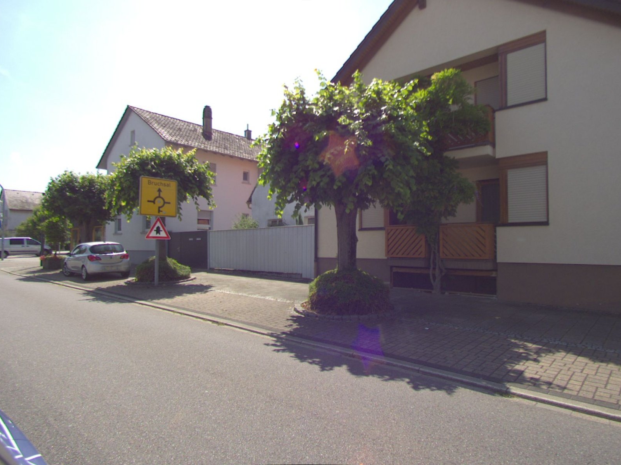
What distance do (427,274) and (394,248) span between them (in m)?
1.75

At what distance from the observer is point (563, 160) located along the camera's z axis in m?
8.63

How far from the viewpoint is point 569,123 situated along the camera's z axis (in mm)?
8548

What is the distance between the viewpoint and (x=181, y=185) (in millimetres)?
14075

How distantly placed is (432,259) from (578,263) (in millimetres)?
3206

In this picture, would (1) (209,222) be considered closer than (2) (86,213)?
No

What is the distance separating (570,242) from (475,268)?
108 inches

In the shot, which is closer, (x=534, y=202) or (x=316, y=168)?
(x=316, y=168)

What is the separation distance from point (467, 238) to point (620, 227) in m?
2.94

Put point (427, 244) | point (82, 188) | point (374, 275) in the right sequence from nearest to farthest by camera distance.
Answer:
point (374, 275), point (427, 244), point (82, 188)

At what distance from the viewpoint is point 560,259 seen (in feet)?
28.3

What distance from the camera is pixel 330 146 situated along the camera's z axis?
24.1 feet

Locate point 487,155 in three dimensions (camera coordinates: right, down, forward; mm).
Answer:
(4555, -1912, 9974)

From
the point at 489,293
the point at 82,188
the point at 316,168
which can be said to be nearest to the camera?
the point at 316,168

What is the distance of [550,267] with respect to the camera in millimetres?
8745

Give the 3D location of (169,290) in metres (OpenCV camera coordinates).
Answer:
(-4.22, 1.69, 11.53)

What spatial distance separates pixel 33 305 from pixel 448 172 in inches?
399

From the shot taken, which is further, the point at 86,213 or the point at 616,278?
the point at 86,213

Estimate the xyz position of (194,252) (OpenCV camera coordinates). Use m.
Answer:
(-5.75, 0.96, 19.11)

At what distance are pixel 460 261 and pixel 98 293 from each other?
10.5 m

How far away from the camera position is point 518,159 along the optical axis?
9.27 metres

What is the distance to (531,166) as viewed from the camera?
9105mm

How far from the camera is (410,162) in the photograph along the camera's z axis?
721 cm
